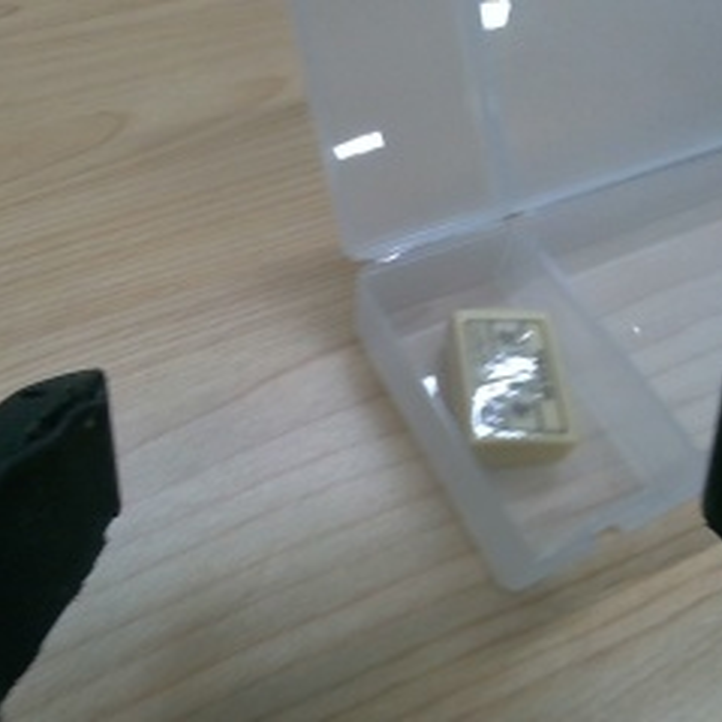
With the box at pixel [672, 172] as the fixed target, is the small cream eraser moved down or up in the image?
A: up
B: down
=> A
Locate the box at pixel [672, 172] first; is the small cream eraser on its left or right side in the image?
A: left
B: right
=> A
Is the small cream eraser narrow enough to fit between fingers that open to 1 centimetre?
A: Yes
B: No
=> B
